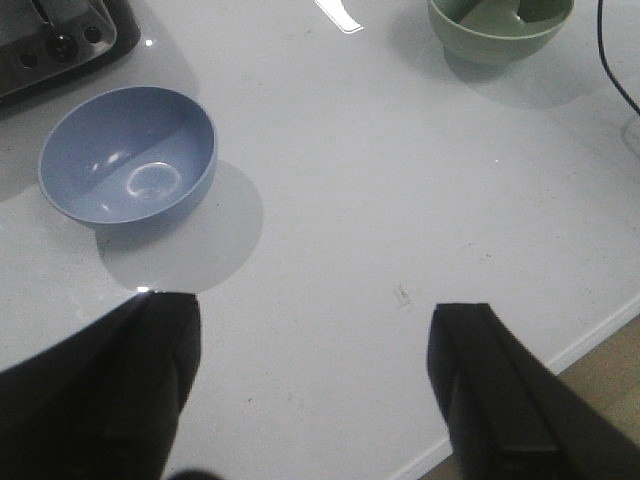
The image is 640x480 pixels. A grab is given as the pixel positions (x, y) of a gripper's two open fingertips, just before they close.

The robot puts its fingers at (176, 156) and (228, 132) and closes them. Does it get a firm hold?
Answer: Yes

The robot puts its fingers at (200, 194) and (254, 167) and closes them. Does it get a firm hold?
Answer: No

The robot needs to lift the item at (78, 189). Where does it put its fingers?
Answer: [[169, 165], [246, 153]]

